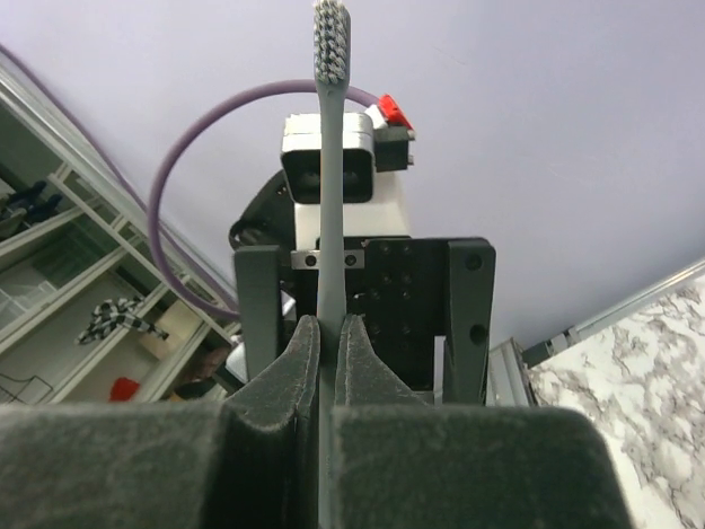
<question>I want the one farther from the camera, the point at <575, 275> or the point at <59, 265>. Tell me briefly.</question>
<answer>The point at <59, 265>, by depth.</answer>
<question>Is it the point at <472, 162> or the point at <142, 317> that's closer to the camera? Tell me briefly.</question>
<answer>That would be the point at <472, 162>.</answer>
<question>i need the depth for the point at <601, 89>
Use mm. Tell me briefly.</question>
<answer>Maybe 532 millimeters.</answer>
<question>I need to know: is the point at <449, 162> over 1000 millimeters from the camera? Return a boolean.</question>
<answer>false</answer>
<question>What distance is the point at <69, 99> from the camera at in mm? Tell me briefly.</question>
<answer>I'd say 633 millimeters.</answer>
